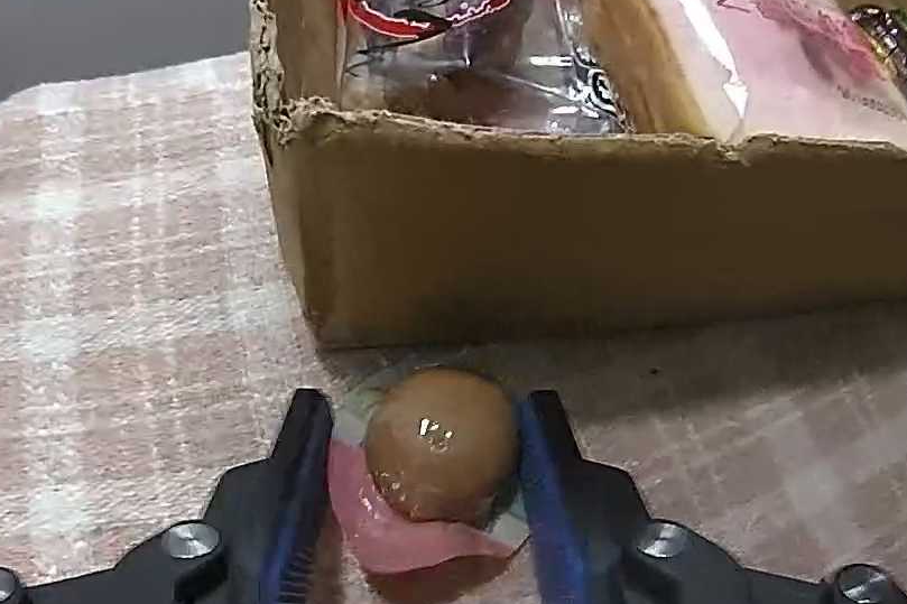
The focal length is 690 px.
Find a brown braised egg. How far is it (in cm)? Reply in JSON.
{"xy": [442, 440], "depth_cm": 10.9}
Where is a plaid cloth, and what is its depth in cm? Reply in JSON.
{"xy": [6, 335], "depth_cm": 13.0}
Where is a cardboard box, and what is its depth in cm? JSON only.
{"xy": [412, 229], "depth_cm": 10.0}
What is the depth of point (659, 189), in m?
0.094
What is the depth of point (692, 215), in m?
0.101
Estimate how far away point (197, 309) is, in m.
0.140
